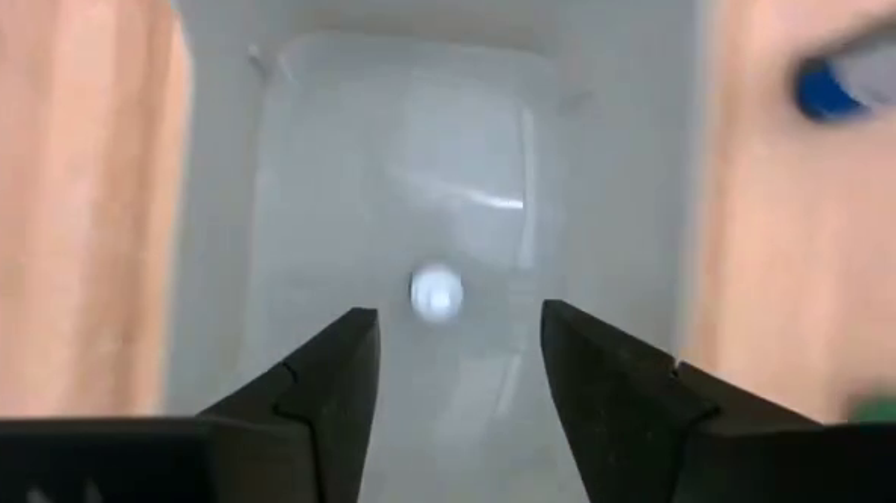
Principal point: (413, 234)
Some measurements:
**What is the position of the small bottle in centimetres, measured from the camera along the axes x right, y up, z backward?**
(15.7, 5.6, -17.6)

